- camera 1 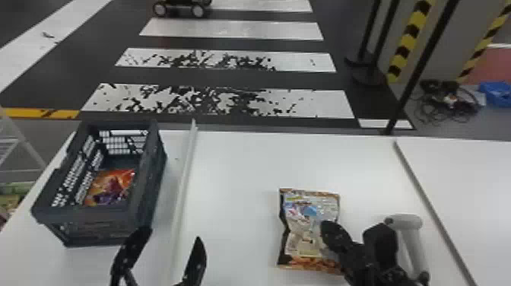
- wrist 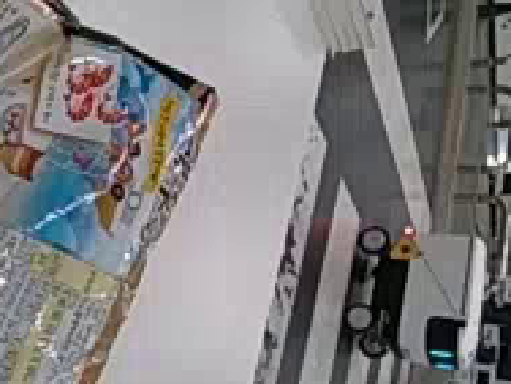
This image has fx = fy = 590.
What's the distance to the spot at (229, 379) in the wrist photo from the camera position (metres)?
Roughly 0.46 metres.
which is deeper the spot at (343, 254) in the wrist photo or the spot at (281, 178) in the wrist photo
That would be the spot at (343, 254) in the wrist photo.
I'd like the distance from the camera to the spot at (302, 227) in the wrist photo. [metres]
2.92 metres from the camera.
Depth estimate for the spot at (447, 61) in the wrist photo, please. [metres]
Roughly 7.09 metres from the viewpoint.
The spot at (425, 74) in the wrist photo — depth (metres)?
5.83 metres.
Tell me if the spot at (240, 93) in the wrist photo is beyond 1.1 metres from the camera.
No
